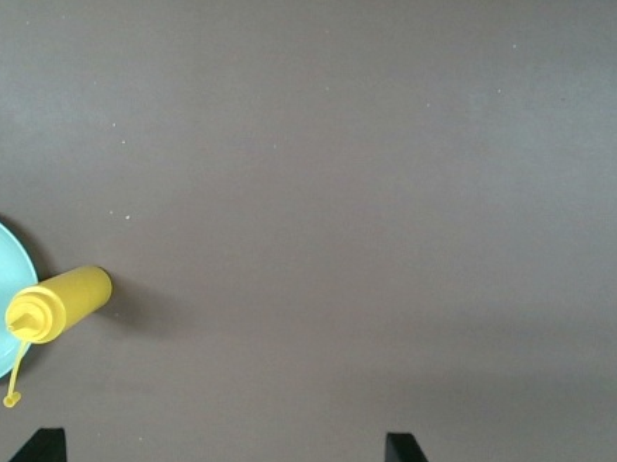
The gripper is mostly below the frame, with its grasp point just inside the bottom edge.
Prompt: gripper pushed 5 inches where it points... still short of the yellow squeeze bottle at (52, 306)?
Response: yes

Prompt: Test item: indicate whether the yellow squeeze bottle at (52, 306) is located left or right of the gripper.
Response: left

